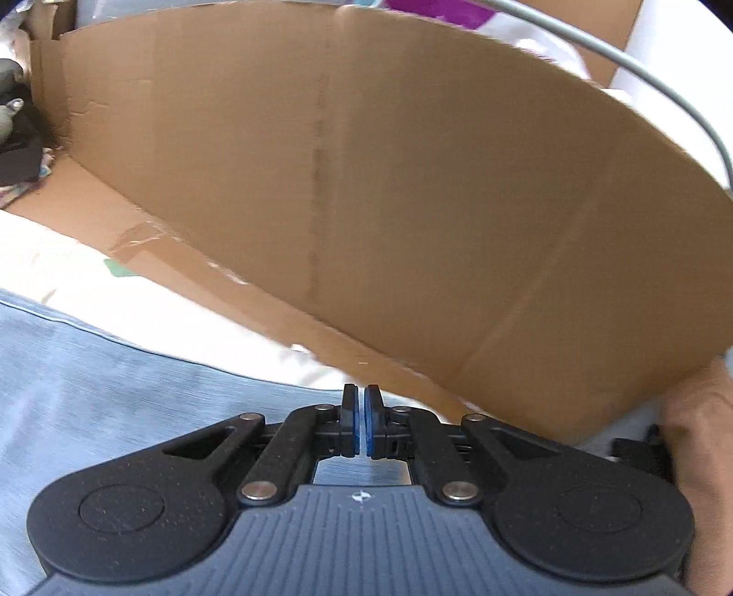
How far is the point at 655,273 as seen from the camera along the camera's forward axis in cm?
9.8

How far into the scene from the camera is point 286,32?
0.12m

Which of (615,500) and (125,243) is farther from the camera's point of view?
(125,243)

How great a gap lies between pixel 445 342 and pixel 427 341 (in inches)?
0.51

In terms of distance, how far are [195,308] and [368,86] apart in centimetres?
19.2

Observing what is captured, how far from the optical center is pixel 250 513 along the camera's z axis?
49 mm

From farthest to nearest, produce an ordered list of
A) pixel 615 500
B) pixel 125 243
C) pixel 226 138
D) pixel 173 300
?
pixel 125 243 → pixel 173 300 → pixel 226 138 → pixel 615 500

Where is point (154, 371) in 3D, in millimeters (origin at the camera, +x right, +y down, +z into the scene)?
(-117, 31, 160)

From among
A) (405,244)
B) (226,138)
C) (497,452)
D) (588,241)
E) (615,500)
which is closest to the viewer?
(615,500)

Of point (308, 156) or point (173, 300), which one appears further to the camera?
point (173, 300)

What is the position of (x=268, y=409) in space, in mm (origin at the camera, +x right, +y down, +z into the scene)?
(-50, 48, 165)

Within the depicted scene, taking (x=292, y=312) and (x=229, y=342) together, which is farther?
(x=292, y=312)

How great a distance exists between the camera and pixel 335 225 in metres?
0.19

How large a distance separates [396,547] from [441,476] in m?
0.02

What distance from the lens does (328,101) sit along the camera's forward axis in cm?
13.7

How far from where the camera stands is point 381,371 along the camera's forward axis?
242mm

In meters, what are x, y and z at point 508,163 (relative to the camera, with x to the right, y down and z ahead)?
(0.053, -0.057, 0.111)

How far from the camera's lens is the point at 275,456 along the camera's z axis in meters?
0.07

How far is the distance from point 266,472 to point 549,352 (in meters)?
0.15

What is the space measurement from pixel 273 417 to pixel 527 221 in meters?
0.15

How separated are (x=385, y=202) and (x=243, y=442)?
123mm

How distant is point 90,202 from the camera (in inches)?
11.58

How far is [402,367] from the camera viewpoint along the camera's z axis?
0.25 metres
